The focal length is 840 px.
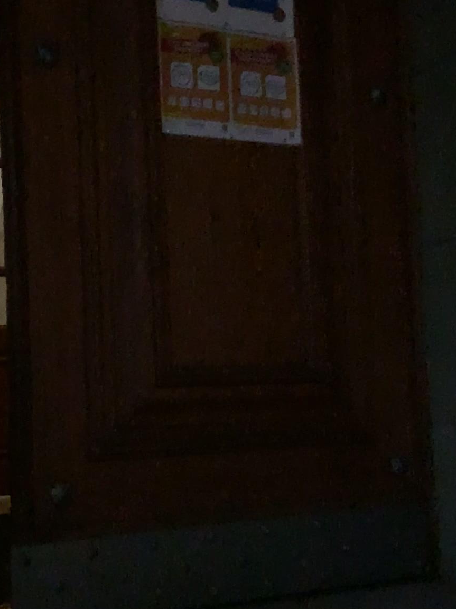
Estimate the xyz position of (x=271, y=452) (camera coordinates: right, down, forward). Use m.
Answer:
(0.12, 0.40, 2.25)

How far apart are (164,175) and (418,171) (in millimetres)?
795

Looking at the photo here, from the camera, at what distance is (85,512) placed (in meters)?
2.01

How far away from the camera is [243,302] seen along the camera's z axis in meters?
2.26

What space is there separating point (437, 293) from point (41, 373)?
3.79 ft

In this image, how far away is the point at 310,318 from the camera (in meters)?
2.35

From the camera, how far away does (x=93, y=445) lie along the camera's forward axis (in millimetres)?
2037

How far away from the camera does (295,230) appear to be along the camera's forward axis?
2347 mm

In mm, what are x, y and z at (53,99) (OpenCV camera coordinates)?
(-434, -508, 2081)

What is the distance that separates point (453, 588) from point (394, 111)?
136 centimetres

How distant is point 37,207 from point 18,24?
448 mm

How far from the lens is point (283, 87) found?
2.38 meters

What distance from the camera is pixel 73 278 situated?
2052mm

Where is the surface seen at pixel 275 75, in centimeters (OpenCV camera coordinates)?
(13, -64, 238)

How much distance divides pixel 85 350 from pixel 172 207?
1.46 feet

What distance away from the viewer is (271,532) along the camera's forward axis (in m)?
2.19

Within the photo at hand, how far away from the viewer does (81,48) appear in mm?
2145
